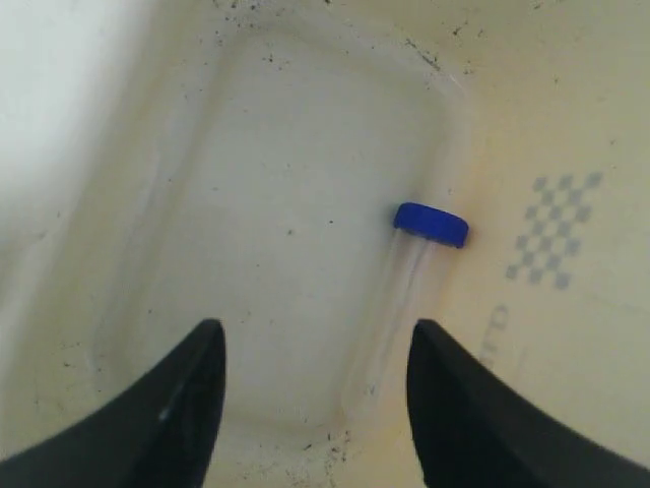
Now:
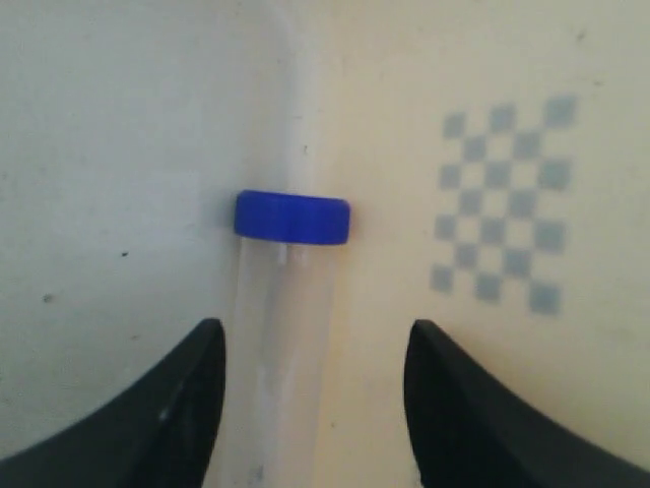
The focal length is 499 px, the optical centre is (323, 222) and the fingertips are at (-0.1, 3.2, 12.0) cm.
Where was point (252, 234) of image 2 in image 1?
[402, 227]
